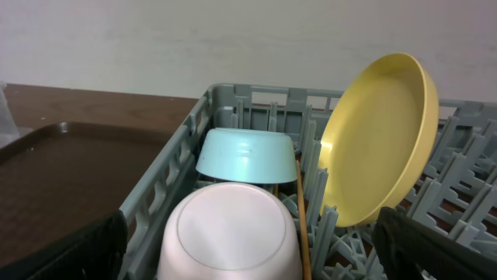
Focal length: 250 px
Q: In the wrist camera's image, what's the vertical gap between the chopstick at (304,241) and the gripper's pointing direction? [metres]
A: 0.135 down
